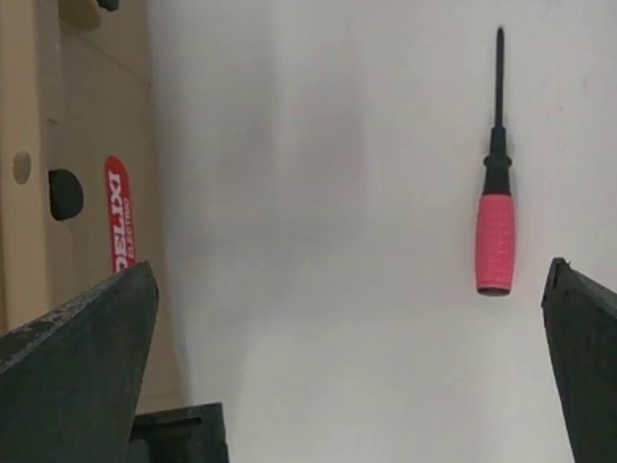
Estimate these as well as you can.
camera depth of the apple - Not visible
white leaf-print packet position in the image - No white leaf-print packet in view
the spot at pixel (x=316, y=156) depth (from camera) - 16.8 in
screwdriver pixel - (x=494, y=240)
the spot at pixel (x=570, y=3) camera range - 15.6 in
